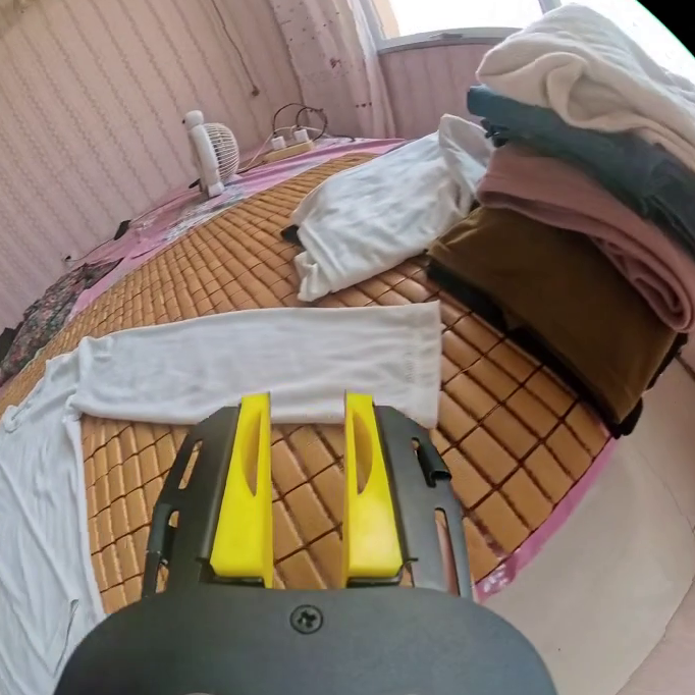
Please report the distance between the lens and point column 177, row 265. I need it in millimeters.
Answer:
Approx. 515 millimeters.
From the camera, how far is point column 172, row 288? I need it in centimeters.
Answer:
Approx. 44.4 centimeters.
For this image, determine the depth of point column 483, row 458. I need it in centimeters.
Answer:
Approx. 16.2 centimeters.
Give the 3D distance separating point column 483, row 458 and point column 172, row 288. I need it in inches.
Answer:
Approx. 20.3 inches.
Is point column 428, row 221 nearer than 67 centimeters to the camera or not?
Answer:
Yes.
